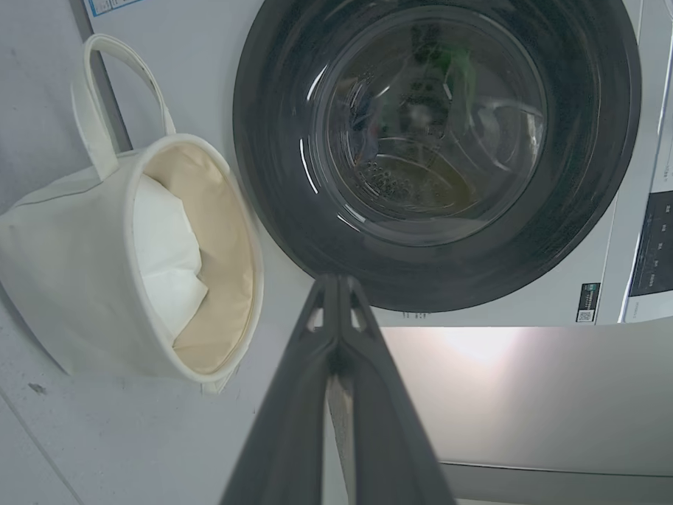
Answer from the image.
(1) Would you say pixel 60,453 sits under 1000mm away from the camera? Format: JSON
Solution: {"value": true}
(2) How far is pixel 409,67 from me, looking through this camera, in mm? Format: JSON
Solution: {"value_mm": 462}
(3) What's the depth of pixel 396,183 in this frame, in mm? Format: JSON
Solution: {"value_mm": 517}
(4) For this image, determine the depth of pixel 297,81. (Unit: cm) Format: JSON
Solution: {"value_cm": 45.6}
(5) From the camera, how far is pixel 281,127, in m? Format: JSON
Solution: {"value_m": 0.478}
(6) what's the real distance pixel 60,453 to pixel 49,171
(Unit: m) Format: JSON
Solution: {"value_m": 0.384}
